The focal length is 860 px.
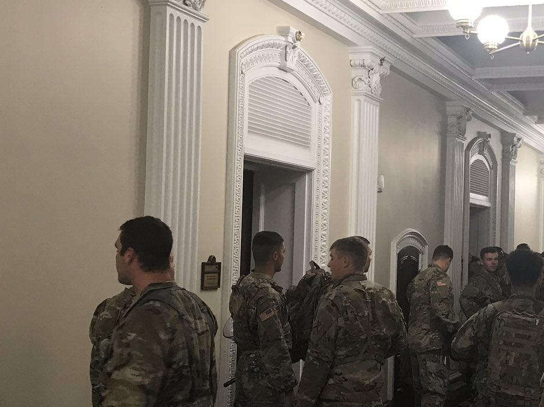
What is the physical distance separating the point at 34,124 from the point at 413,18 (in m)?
5.06

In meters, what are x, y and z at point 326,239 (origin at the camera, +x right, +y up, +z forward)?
(0.46, -0.30, 7.19)

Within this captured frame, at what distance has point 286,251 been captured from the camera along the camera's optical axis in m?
7.19

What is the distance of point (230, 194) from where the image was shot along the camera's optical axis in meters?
5.86

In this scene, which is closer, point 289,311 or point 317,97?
point 289,311

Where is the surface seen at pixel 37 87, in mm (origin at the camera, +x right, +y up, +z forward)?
(-1093, 547, 4251)

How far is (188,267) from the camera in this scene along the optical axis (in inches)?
206

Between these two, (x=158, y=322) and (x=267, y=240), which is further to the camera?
(x=267, y=240)

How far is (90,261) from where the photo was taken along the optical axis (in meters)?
4.59

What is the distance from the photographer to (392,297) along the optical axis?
477 cm

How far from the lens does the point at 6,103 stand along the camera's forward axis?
160 inches

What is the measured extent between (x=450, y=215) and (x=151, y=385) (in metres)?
7.76

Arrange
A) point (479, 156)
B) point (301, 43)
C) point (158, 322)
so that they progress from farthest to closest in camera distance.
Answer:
point (479, 156)
point (301, 43)
point (158, 322)

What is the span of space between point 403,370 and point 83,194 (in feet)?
16.5

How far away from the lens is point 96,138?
4.65 metres

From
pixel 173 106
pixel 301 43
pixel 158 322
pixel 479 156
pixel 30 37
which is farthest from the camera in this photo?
pixel 479 156

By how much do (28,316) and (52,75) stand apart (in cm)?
116

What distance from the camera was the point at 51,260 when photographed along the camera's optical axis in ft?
14.2

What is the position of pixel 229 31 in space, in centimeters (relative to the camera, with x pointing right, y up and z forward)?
(-27, 115, 588)

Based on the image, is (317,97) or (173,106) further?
(317,97)

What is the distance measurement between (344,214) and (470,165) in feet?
14.0

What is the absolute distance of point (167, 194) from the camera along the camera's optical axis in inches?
196

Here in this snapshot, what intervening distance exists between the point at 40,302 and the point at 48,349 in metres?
0.25
